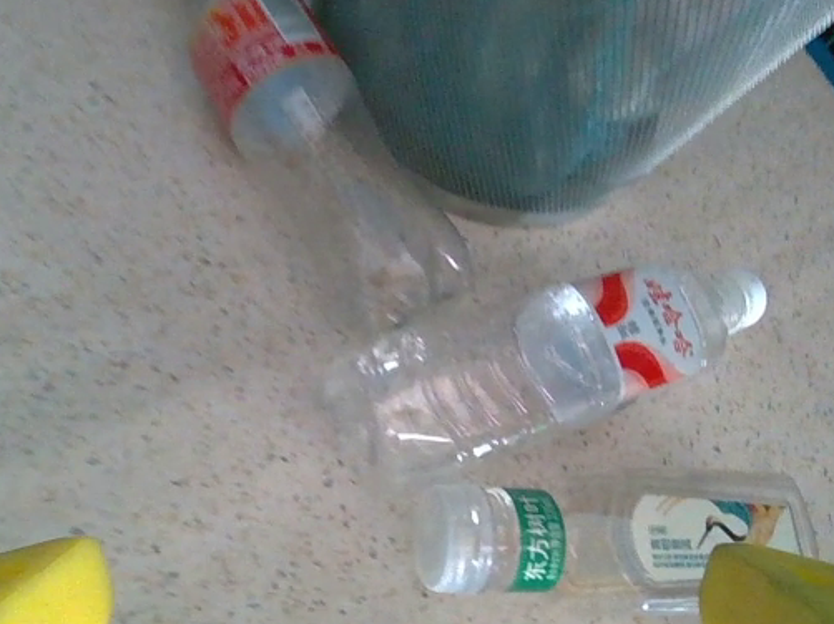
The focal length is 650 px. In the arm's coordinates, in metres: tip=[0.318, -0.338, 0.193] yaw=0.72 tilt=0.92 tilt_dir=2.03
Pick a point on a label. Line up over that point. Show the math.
Label: at (544, 538)
Spot straight below the gripper: (257, 599)
Offset right in the picture ≈ 0.098 m
Offset up in the picture ≈ 0.022 m
Picture right, in the arm's axes = (cos(yaw), sin(yaw)) = (cos(0.72), sin(0.72)) = (0.752, 0.659)
Picture up, in the arm's axes = (-sin(yaw), cos(yaw)) = (-0.659, 0.752)
Move = offset right × picture right + offset up × picture up = 0.098 × (0.752, 0.659) + 0.022 × (-0.659, 0.752) = (0.059, 0.081) m
New position = tip + move = (0.318, -0.338) + (0.059, 0.081) = (0.377, -0.257) m
Length of the move = √(0.059² + 0.081²) = 0.100 m
Lined up already (within 0.02 m)? 0.100 ≥ 0.02, so no
